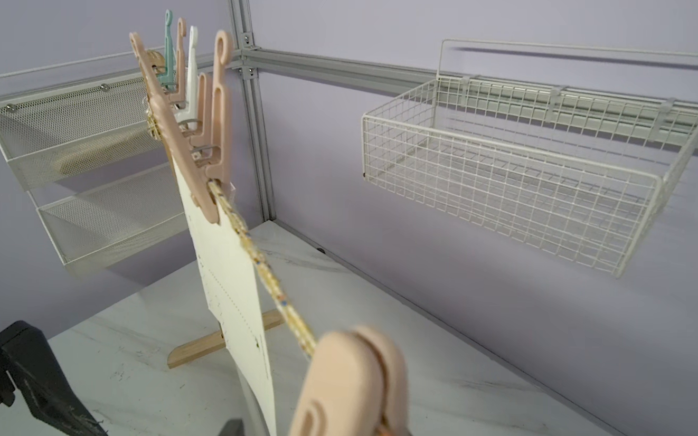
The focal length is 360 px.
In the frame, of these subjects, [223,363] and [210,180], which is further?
[223,363]

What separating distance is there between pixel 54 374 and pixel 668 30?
0.56 m

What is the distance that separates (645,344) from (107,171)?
87.9 centimetres

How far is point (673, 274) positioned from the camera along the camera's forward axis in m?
0.43

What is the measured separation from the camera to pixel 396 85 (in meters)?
0.56

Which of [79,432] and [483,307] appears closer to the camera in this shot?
[79,432]

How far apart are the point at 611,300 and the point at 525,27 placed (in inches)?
12.85

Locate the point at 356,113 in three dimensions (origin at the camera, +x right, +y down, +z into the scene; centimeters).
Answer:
(0.9, -17.3, 65.0)

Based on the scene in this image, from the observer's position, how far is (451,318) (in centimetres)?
67.8

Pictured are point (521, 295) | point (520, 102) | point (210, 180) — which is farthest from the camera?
point (521, 295)

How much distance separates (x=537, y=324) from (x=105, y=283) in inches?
32.50

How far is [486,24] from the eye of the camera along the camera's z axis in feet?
1.50

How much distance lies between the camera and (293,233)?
3.077ft

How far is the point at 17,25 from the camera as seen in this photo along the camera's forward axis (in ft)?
1.66

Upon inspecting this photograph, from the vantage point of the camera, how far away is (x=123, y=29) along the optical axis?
2.014 ft

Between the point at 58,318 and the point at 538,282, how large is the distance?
2.908ft

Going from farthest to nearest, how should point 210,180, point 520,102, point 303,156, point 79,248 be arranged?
point 303,156 > point 79,248 > point 520,102 > point 210,180

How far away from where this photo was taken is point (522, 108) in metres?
0.45

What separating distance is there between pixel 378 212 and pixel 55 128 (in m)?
0.59

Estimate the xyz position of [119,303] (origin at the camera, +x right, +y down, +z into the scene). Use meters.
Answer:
(-0.493, 0.171, 0.704)

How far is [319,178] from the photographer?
80.0 cm

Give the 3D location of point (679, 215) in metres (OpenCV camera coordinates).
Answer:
(0.334, -0.001, 0.405)
